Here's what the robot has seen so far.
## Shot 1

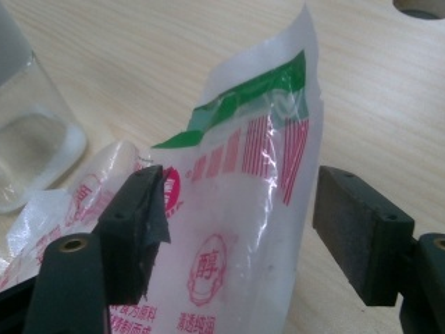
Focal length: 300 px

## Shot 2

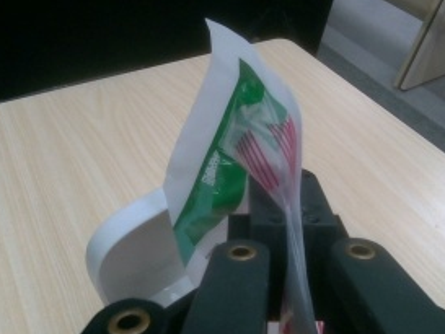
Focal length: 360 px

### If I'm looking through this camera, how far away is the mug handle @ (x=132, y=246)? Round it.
14 cm

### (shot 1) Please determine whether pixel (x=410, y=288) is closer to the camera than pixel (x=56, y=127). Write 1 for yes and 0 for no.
1

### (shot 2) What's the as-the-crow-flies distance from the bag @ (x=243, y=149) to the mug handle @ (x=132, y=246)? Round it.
7 cm

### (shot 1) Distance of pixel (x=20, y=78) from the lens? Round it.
13 cm

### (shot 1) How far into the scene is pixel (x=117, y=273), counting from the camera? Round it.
7 cm

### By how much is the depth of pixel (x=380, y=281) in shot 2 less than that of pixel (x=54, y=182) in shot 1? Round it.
12 cm

